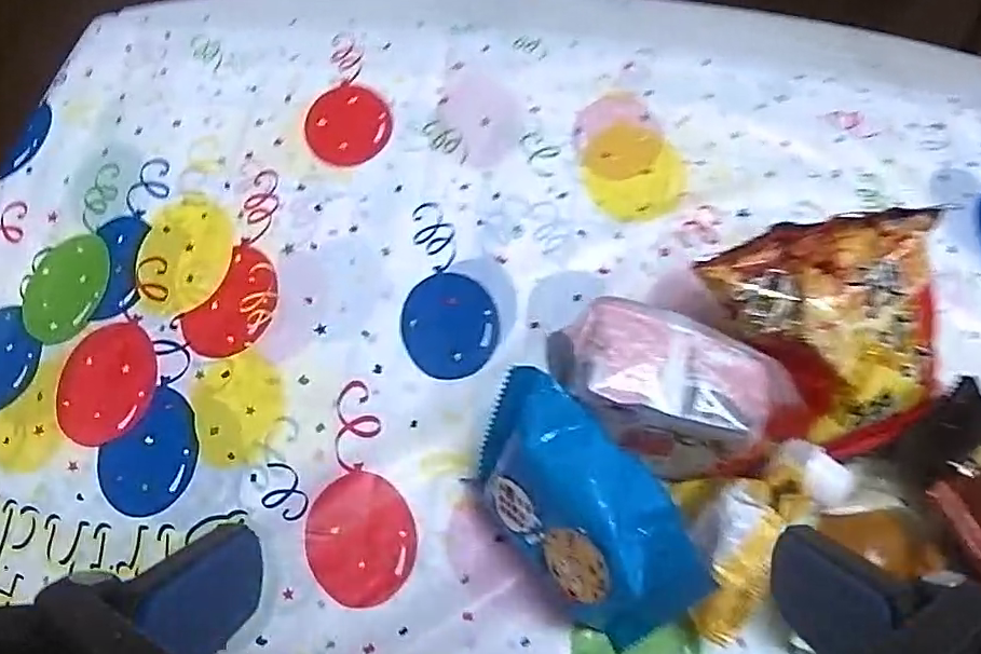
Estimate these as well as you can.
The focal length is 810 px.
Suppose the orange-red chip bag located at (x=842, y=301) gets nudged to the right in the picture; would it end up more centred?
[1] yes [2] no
2
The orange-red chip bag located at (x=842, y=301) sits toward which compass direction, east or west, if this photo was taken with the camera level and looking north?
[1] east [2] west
1
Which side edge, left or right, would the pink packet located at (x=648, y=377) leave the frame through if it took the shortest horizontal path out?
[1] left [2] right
2
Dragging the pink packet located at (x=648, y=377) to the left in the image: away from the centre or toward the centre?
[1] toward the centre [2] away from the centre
1
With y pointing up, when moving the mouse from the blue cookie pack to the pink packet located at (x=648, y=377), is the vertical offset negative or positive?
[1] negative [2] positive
2
